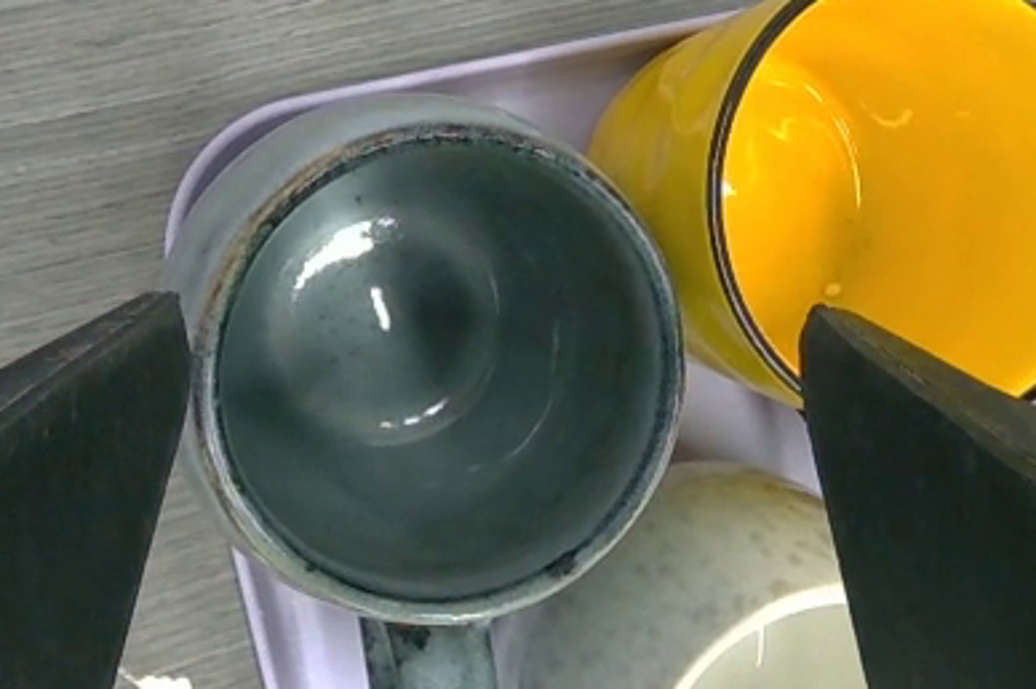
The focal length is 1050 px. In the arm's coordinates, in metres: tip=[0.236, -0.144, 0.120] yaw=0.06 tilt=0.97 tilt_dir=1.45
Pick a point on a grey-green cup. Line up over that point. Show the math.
Grey-green cup: pixel (441, 359)
Going straight down, the gripper lands at: (390, 302)
Error right in the image ≈ 0.012 m
Error up in the image ≈ -0.014 m
Image right, in the arm's axes = (cos(yaw), sin(yaw)) = (cos(0.06), sin(0.06)) = (0.998, 0.060)
Image up, in the arm's axes = (-sin(yaw), cos(yaw)) = (-0.060, 0.998)
Move = error right × image right + error up × image up = 0.012 × (0.998, 0.060) + (-0.014) × (-0.060, 0.998) = (0.013, -0.013) m
Target = tip + move = (0.236, -0.144) + (0.013, -0.013) = (0.249, -0.157) m
Distance to move = √(0.013² + (-0.013)²) = 0.018 m
Lined up to begin with (within 0.02 m)? 0.018 < 0.02, so yes
